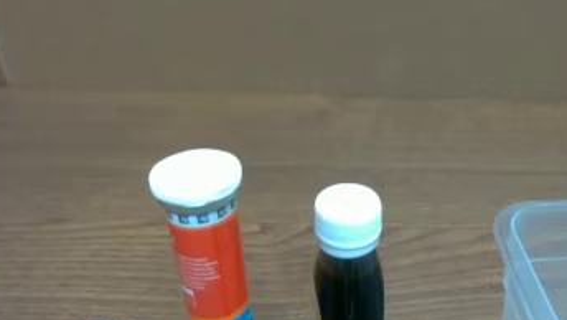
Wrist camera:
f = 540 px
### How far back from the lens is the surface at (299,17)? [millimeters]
The surface at (299,17) sits 581 millimeters from the camera.

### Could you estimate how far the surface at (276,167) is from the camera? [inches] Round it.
The distance between the lens and the surface at (276,167) is 19 inches.

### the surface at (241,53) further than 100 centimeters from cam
no

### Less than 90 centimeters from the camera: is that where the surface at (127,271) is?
yes

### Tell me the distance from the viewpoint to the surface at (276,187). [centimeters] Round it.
Looking through the camera, the surface at (276,187) is about 46 centimeters away.

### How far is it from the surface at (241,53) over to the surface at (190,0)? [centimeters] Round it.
The Euclidean distance from the surface at (241,53) to the surface at (190,0) measures 8 centimeters.

